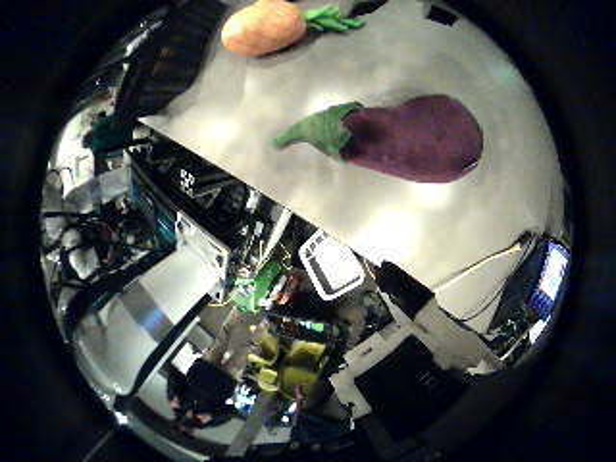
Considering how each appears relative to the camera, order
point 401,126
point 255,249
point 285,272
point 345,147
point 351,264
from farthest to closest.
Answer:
point 285,272
point 351,264
point 255,249
point 345,147
point 401,126

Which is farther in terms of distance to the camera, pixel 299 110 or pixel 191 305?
pixel 191 305

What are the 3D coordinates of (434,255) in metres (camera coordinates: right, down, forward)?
(0.205, 0.045, 0.180)

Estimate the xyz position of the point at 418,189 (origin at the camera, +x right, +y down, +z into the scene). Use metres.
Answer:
(0.146, -0.049, 0.154)

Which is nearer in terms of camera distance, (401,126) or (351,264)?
(401,126)

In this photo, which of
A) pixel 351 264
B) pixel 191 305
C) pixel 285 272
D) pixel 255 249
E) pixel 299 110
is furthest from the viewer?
pixel 285 272

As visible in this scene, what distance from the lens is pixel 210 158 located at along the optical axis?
0.710ft

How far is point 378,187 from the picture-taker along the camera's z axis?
16.9 cm

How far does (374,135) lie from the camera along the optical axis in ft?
0.328

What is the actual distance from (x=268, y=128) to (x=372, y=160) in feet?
0.479

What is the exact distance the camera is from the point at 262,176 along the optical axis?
0.205 meters

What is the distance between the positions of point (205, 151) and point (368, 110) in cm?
26.9

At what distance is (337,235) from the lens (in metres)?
0.213

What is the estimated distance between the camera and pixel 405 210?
6.70 inches

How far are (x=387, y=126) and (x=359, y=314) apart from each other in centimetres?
153.2

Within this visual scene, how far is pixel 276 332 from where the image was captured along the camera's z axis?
113.6 centimetres

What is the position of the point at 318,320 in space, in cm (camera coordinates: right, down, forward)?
(10.0, 72.5, 100.2)

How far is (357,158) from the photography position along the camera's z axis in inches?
4.99

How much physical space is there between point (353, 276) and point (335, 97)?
2.896 feet

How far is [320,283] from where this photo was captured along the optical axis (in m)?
0.853

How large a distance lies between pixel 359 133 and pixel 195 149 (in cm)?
29.3

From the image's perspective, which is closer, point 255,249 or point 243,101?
point 243,101

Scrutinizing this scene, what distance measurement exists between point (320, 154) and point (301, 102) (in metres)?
0.075
